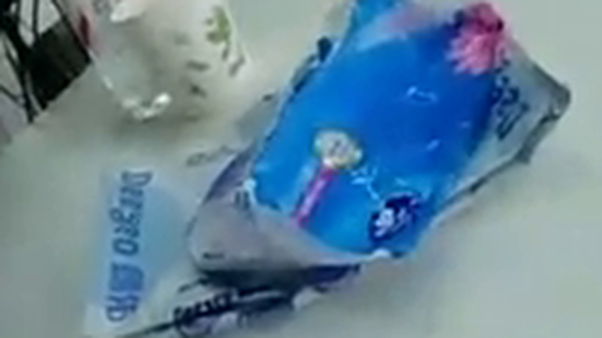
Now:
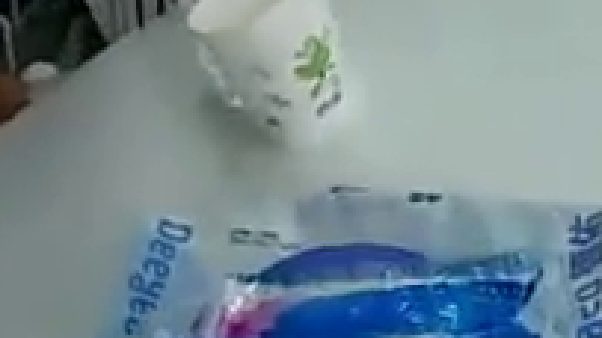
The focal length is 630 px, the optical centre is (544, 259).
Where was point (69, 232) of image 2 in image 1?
[26, 260]
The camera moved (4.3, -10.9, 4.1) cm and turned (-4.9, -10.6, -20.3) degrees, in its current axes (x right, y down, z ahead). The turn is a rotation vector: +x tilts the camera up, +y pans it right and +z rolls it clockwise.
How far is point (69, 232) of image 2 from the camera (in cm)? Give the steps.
Match in image 1: (26, 260)
Lens distortion: too large to triangulate
Depth by eye ≈ 29.0 cm
